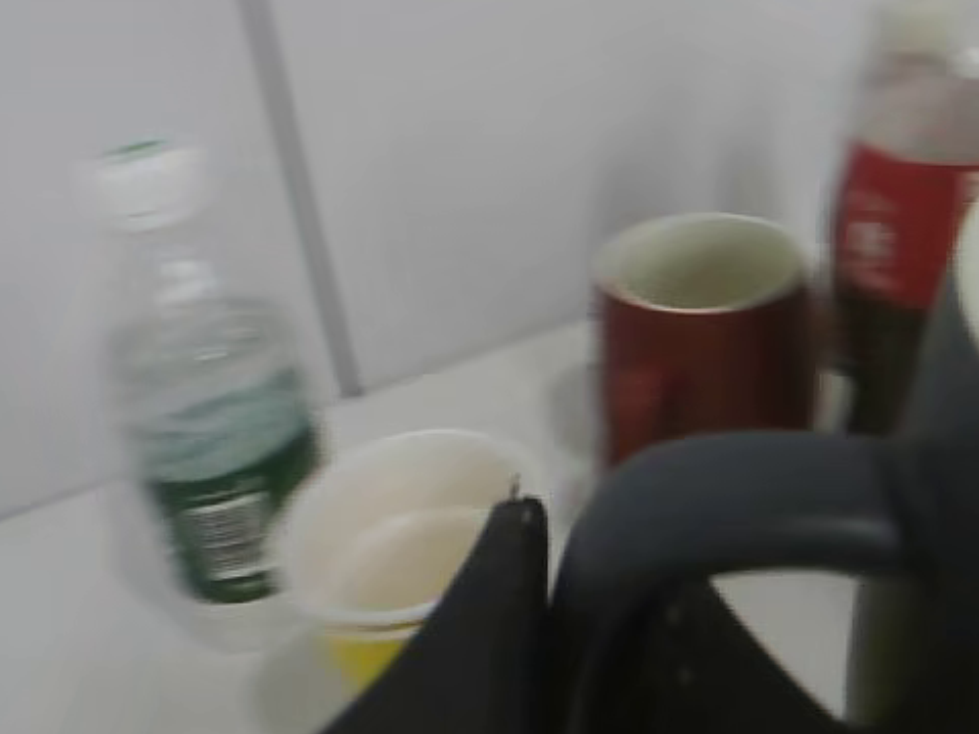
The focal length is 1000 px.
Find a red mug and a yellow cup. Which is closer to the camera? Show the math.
Red mug: at (683, 319), depth ≈ 34.4 cm
Yellow cup: at (375, 536), depth ≈ 30.5 cm
Comparison: 30.5 < 34.4
Closer: yellow cup
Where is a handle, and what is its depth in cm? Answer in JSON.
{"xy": [783, 510], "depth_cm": 9.1}
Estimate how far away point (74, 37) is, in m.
0.364
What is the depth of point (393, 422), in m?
0.456
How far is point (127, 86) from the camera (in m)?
0.379
